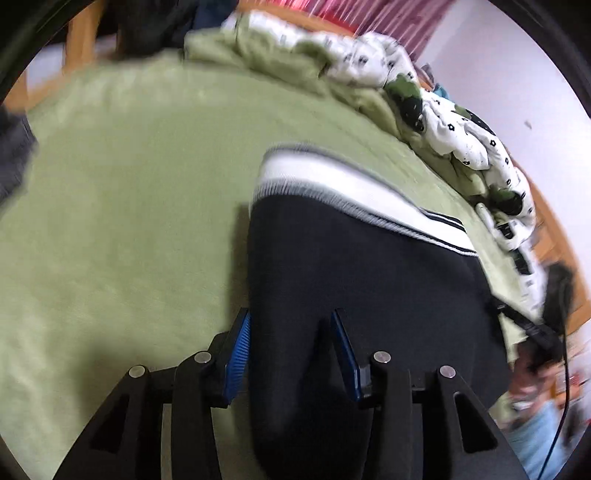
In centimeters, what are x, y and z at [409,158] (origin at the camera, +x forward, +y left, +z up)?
(54.4, -33.7, 28.1)

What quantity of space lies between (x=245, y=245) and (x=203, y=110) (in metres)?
0.253

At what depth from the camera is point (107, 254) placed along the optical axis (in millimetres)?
125

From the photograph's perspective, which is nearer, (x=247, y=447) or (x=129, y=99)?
(x=247, y=447)

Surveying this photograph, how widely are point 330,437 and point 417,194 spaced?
0.454m

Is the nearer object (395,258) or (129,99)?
(395,258)

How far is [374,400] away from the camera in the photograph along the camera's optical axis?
0.207ft

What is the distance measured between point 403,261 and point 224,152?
217mm

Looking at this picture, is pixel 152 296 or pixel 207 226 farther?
pixel 207 226

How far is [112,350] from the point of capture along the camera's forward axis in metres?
0.097

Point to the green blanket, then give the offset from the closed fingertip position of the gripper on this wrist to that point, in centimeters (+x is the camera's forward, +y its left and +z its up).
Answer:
(129,221), offset (1.5, 12.8, 6.3)

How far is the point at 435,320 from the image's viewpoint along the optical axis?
0.163m

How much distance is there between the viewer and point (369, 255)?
165mm

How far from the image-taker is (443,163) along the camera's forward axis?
61.9 cm

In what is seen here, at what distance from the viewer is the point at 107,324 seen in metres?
0.103

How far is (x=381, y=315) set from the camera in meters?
0.147

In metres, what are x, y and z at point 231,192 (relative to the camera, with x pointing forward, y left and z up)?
(0.201, 0.057, 0.060)

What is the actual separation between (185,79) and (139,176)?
0.350m
